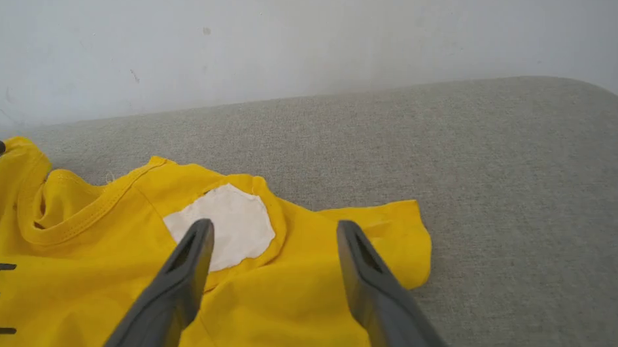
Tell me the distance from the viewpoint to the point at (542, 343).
About 0.151 m.
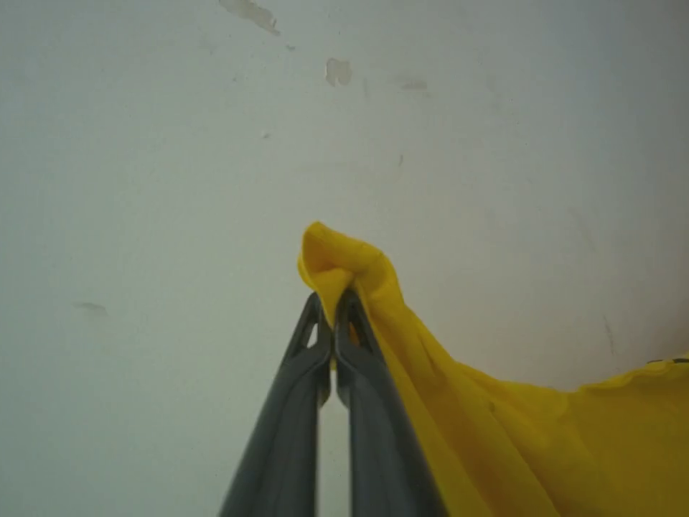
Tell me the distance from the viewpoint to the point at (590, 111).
About 0.233 m.
